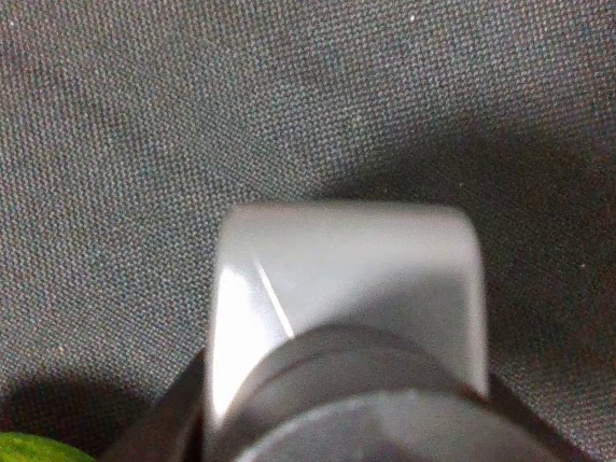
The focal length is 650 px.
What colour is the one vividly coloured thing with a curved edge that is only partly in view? Green
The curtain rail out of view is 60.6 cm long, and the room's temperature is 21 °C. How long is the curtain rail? 60.6 cm
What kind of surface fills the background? Dark grey woven fabric
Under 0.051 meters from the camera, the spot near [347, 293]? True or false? False.
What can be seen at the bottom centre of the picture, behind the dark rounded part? A shiny silver piece with rounded corners
